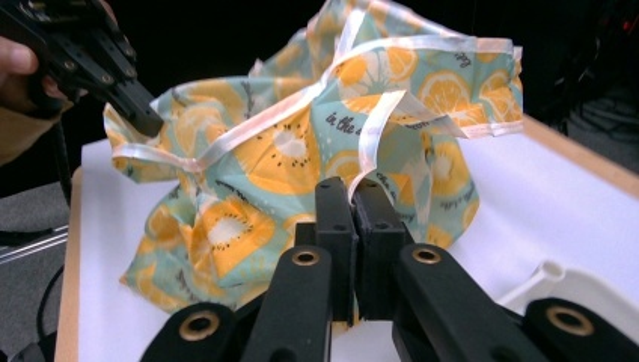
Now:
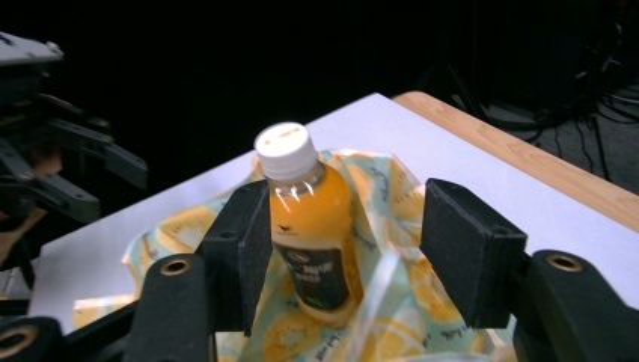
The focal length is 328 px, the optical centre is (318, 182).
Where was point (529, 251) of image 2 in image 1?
[509, 179]
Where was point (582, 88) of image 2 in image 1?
[559, 94]
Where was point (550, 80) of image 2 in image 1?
[533, 83]
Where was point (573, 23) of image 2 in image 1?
[560, 31]
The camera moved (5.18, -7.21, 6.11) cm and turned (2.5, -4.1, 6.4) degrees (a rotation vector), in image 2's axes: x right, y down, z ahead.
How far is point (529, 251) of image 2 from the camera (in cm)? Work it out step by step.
In image 1: (509, 179)
Lens distortion: small
Corrected for the turn = (509, 179) rotated by (-2.5, 4.1, -6.4) degrees = (541, 170)
Parallax in y = 170 − 251 = -81 px
Pixels from centre = 170 − 182 = -12 px
Depth = (focal length × move down − pixels from centre × move ahead) ÷ parallax = (328 × (-7.21) − (-12) × 6.11) ÷ (-81) = (-2364.88 − (-73.32)) ÷ (-81) = -2291.56 ÷ (-81) = 28.3 cm
